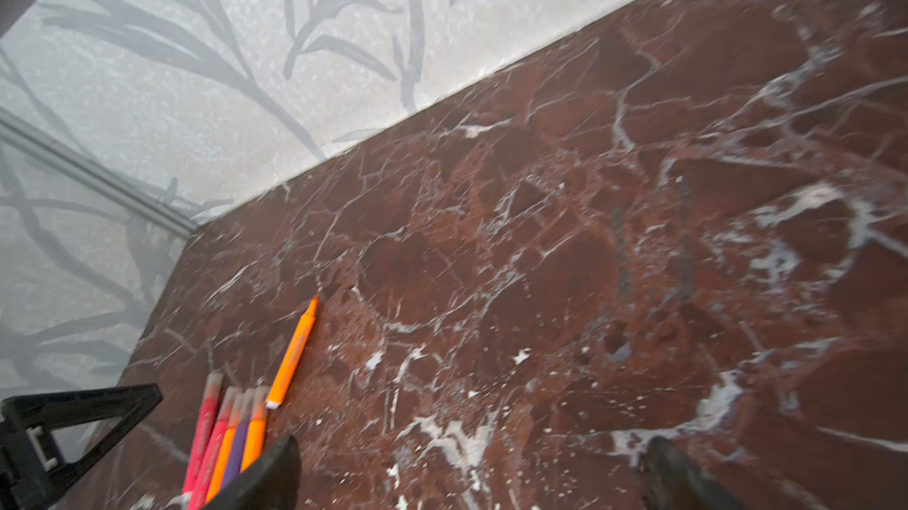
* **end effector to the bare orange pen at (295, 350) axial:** 259 mm
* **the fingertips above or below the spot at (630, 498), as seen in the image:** above
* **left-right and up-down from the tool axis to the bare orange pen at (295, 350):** 194 mm left and 195 mm down
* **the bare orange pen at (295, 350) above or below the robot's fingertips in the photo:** above
